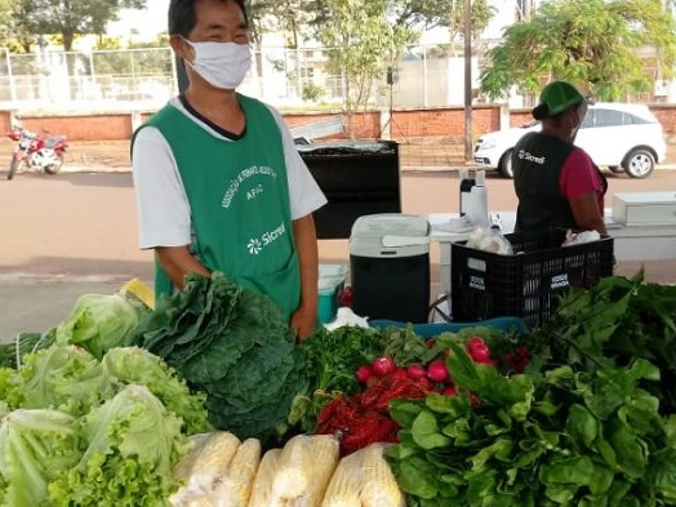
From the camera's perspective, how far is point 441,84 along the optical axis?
24923mm

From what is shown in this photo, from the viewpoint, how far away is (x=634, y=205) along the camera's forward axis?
5256mm

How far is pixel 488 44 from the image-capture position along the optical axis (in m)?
27.2

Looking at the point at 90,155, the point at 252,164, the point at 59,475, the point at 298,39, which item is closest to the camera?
the point at 59,475

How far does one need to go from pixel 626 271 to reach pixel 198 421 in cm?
660

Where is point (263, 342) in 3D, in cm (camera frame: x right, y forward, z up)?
(-21, 212, -25)

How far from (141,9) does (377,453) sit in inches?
1761

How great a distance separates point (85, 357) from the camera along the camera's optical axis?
2102mm

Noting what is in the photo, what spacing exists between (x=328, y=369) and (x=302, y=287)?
64 centimetres

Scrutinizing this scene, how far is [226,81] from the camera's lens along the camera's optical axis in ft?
8.80

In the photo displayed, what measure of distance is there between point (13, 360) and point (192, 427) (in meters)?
0.94

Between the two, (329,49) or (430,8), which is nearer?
(329,49)

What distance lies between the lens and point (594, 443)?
5.32 feet

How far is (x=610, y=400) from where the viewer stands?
1652 millimetres

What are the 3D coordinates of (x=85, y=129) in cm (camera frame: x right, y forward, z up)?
(-815, 2452, 401)

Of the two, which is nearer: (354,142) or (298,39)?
(354,142)

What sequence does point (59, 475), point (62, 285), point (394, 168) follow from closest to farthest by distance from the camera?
point (59, 475) → point (394, 168) → point (62, 285)

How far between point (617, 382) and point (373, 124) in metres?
21.0

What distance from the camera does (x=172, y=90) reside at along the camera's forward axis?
84.7ft

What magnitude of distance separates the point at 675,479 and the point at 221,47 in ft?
6.55

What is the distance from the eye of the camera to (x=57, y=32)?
135ft

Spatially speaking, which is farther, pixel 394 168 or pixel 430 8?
pixel 430 8

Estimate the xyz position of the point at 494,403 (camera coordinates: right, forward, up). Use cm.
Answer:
(37, 175, -36)
